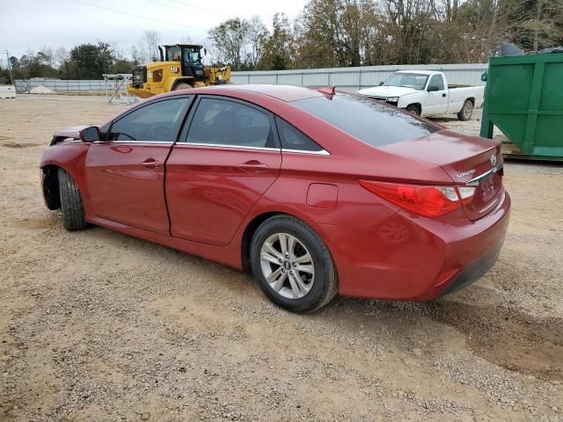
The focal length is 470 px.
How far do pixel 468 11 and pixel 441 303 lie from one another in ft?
114

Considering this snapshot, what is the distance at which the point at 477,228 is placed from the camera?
280 cm

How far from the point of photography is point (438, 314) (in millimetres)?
3314

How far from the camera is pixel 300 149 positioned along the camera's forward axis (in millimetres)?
3096

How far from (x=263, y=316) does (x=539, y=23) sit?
33052 millimetres

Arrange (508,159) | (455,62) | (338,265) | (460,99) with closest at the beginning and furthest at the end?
1. (338,265)
2. (508,159)
3. (460,99)
4. (455,62)

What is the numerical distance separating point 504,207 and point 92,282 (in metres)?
3.19

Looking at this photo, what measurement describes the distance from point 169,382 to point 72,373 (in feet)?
1.89

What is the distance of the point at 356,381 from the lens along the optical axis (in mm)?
2609

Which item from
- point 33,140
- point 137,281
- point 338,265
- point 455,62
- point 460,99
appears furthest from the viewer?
point 455,62

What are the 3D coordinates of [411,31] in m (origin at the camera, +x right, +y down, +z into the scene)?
(9.59, -13.29, 34.81)

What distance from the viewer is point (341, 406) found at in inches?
94.7

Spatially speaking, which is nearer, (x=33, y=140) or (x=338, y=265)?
(x=338, y=265)

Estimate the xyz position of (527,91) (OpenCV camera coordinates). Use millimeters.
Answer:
(4285, -2077, 8211)

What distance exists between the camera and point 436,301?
349cm

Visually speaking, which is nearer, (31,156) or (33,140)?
(31,156)

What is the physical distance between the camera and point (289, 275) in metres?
3.23

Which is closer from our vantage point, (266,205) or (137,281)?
(266,205)

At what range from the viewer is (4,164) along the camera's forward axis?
29.6ft

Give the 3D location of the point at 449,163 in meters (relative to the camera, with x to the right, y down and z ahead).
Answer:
(0.97, -0.27, 2.73)

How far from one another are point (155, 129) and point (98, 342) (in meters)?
1.88

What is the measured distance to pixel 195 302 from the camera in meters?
3.50

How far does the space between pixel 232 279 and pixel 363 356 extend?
1.42m
